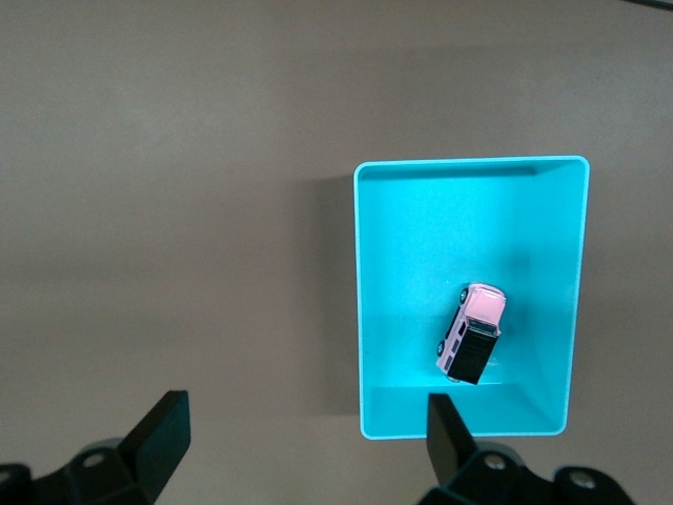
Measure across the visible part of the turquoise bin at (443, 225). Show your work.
Actual size ≈ 26.0 cm
Edges: (358, 299), (577, 295)
Apparent size = sqrt((577 - 358)^2 + (299 - 295)^2) = 219 px
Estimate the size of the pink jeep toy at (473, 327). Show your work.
Actual size ≈ 13.1 cm
Edges: (451, 379), (492, 286)
Apparent size = sqrt((492 - 451)^2 + (379 - 286)^2) = 102 px
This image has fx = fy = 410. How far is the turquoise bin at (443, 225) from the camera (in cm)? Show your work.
Depth = focal length * actual size / apparent size = 410 * 26.0 / 219 = 48.7 cm
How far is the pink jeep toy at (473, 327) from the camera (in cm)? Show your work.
Depth = focal length * actual size / apparent size = 410 * 13.1 / 102 = 52.7 cm
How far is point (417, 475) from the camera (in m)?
0.605
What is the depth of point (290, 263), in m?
0.541
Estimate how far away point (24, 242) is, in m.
0.538
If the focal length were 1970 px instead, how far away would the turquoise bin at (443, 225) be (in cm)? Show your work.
Depth = focal length * actual size / apparent size = 1970 * 26.0 / 219 = 233.9 cm
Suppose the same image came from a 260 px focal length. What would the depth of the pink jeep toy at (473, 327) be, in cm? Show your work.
Depth = focal length * actual size / apparent size = 260 * 13.1 / 102 = 33.4 cm
